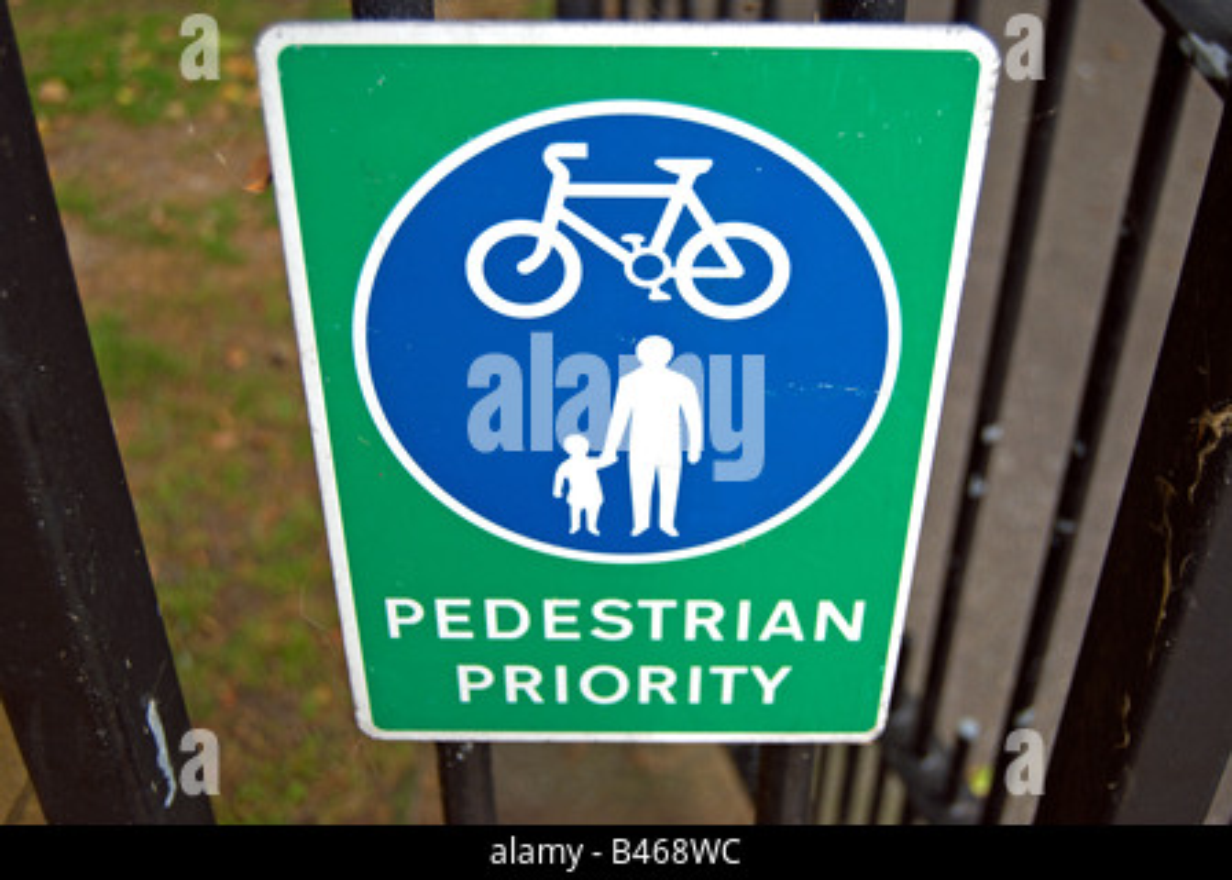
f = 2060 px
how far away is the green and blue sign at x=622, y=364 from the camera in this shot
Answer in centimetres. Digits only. 86.9
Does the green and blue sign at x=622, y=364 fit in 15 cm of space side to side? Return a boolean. false
